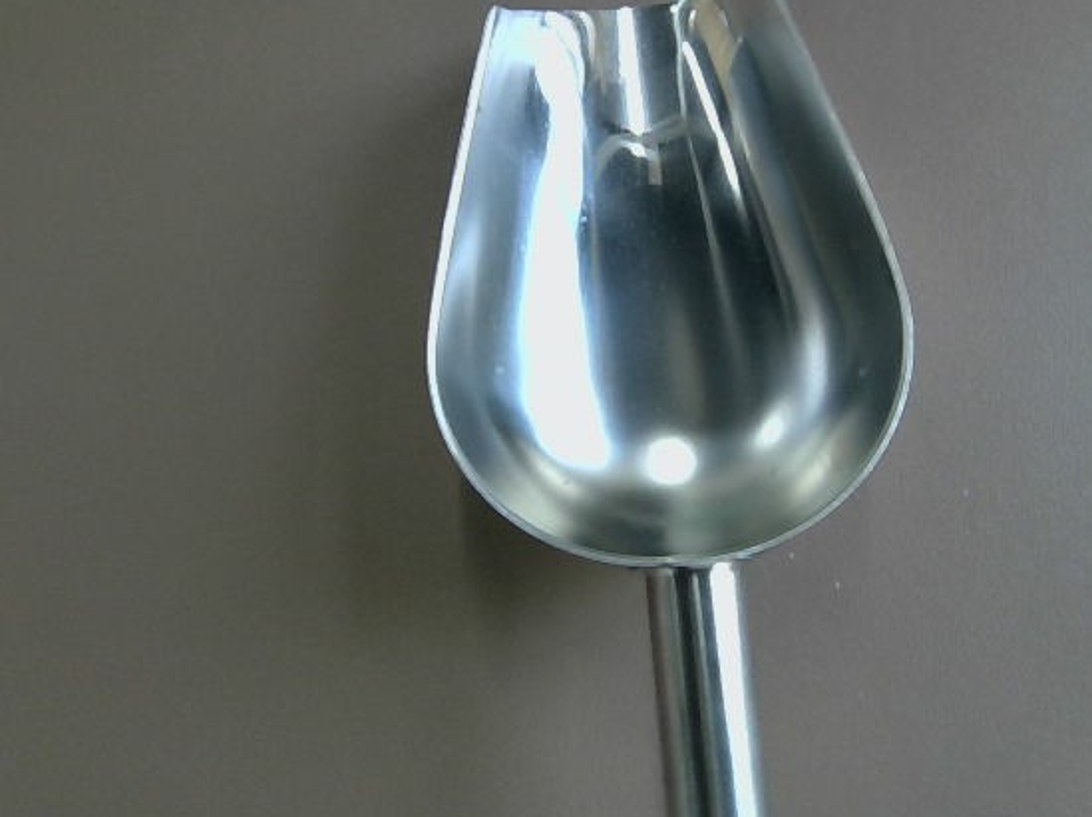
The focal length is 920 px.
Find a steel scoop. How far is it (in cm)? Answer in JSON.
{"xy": [669, 323], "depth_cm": 20.4}
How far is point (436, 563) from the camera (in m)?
0.221
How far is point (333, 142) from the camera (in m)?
0.243
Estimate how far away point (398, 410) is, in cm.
22.8
